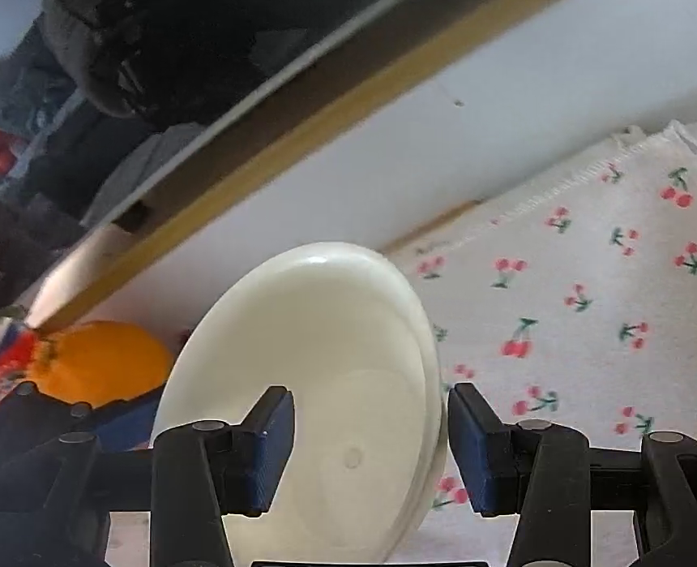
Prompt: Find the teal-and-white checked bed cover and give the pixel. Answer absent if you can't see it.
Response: absent

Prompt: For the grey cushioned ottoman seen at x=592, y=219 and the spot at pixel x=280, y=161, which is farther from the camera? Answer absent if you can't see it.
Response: absent

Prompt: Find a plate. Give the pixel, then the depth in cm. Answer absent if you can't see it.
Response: x=336, y=383, 17 cm

